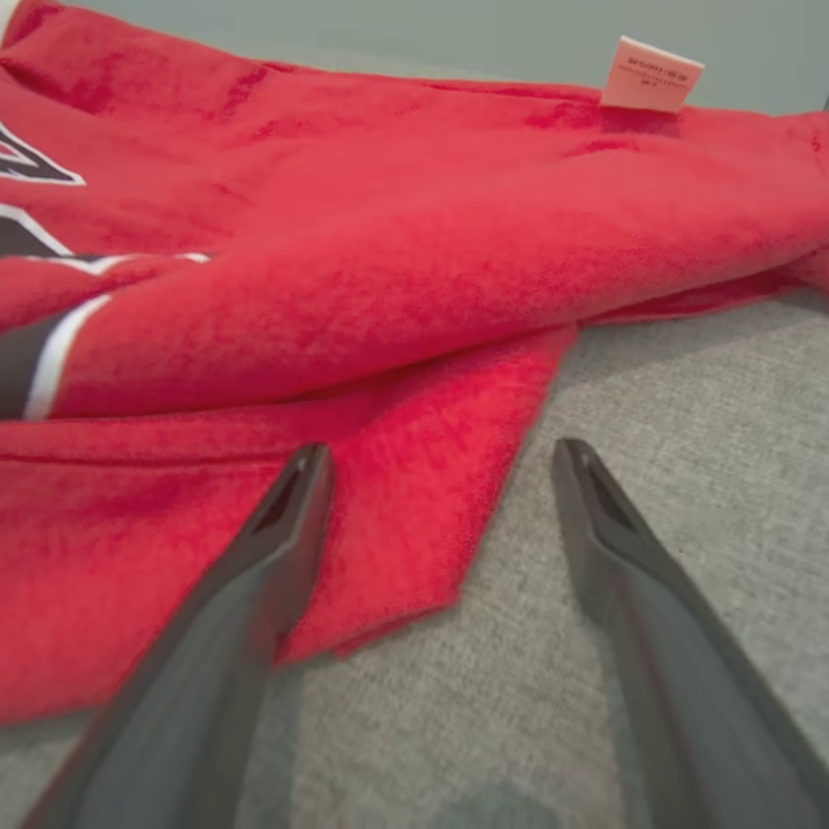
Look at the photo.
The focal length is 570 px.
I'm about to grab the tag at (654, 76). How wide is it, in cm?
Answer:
2.5
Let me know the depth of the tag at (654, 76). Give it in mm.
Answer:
171
